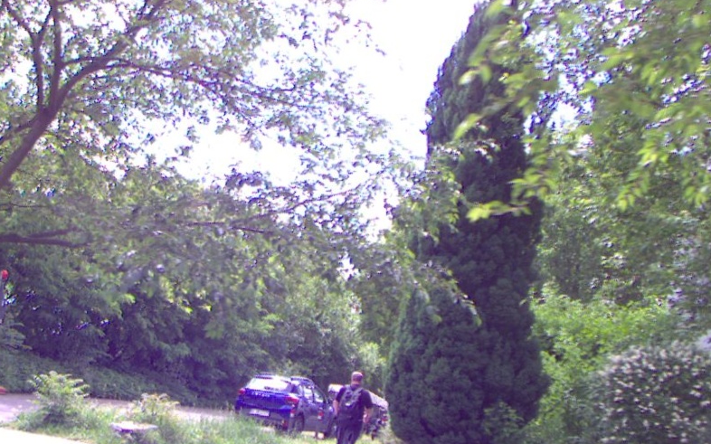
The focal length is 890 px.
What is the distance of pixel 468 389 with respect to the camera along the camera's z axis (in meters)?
10.9

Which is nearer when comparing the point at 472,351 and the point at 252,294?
the point at 252,294

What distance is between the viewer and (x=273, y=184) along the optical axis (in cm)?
789

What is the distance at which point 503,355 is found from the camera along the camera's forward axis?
11222 millimetres

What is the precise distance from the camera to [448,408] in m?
10.9

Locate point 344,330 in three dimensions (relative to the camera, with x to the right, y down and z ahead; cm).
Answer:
(-64, 556, 4800)

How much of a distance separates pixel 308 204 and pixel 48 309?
18.6 meters

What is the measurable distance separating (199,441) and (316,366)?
30697mm

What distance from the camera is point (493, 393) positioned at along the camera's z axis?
11.1 m

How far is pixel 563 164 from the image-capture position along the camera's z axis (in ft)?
12.0

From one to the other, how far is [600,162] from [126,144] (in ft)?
19.0

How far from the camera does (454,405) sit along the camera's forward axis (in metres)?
10.9

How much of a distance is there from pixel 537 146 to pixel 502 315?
7767 mm

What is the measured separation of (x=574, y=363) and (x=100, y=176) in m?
6.76

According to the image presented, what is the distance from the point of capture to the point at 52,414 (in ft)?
47.6

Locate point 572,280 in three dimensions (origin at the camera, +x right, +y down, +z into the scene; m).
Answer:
(4.50, 1.26, 20.03)

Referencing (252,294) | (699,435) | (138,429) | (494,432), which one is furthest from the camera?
(138,429)

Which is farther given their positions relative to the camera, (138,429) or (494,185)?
(138,429)

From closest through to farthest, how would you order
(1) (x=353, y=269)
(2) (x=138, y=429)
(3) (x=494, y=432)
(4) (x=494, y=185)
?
(1) (x=353, y=269) → (3) (x=494, y=432) → (4) (x=494, y=185) → (2) (x=138, y=429)

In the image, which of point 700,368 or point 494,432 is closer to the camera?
point 700,368

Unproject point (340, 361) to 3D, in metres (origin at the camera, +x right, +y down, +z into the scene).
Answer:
(-0.80, 6.93, 46.38)

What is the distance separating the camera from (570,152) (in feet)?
11.6

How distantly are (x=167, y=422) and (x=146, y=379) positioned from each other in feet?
50.4
